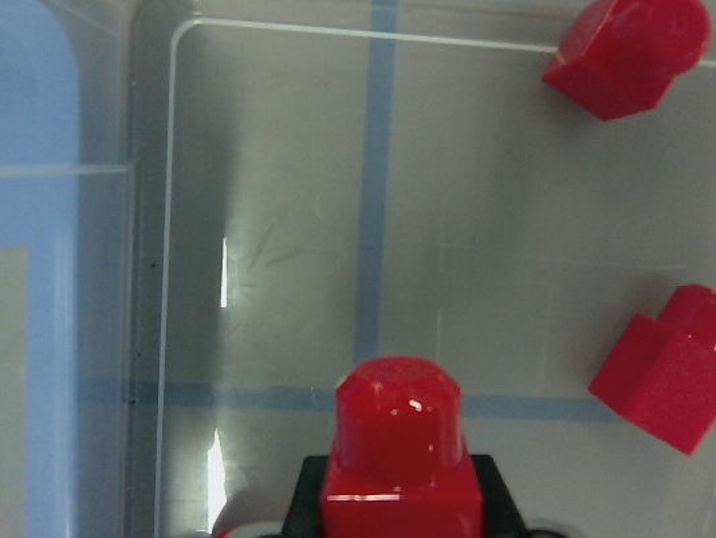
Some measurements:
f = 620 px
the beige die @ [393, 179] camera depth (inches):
Not in view.
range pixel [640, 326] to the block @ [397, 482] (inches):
6.0
